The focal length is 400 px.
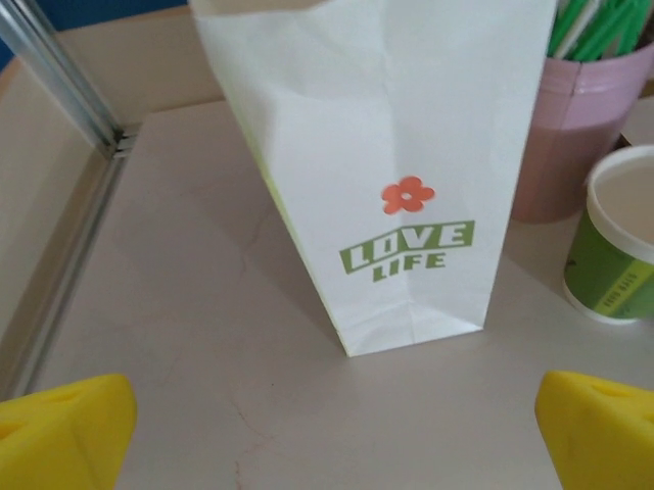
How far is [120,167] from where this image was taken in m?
0.548

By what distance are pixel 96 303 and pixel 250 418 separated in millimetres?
207

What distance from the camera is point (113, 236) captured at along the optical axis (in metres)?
0.449

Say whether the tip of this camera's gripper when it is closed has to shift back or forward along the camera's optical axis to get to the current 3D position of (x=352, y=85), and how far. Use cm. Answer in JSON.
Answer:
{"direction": "forward", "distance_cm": 4.7}

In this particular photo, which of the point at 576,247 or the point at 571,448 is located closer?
the point at 571,448

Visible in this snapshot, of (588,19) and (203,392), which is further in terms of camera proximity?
(203,392)

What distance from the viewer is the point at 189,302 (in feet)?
1.240

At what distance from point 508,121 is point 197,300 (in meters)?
0.309

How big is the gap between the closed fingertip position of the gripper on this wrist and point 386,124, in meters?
0.107

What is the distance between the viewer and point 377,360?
1.031 feet

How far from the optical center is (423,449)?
27.2 centimetres

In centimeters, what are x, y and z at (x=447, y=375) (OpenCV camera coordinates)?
(8.9, 9.7, 29.8)

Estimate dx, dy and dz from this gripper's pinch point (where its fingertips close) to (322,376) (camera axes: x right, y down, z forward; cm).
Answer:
(-0.6, 6.8, 22.1)

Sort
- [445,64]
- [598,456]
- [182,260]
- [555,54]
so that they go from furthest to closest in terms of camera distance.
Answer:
[182,260]
[555,54]
[445,64]
[598,456]

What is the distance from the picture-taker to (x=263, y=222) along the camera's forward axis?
0.423 metres

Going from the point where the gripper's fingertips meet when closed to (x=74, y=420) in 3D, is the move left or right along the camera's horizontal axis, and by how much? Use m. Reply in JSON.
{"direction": "left", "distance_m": 0.049}

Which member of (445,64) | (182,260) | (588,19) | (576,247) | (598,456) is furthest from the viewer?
(182,260)

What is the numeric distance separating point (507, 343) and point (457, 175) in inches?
7.06

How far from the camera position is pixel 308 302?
1.166ft

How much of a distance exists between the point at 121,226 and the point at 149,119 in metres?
0.202

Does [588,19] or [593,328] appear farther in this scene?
[593,328]

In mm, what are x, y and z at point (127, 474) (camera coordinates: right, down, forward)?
(-149, 171, 296)

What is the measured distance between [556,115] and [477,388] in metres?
0.200

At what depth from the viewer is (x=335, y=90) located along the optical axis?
5.53 inches

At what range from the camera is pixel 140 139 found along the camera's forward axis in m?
0.553

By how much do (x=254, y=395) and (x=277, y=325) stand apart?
0.199 feet

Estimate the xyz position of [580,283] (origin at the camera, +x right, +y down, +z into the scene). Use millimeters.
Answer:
(184, 28, 289)
